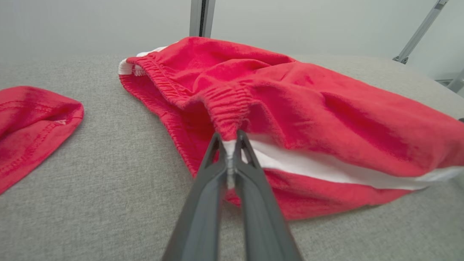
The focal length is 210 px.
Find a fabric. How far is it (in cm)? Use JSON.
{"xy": [286, 112], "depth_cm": 13.4}
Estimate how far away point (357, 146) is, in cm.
13.4
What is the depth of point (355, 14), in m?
0.760
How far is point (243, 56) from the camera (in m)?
0.257
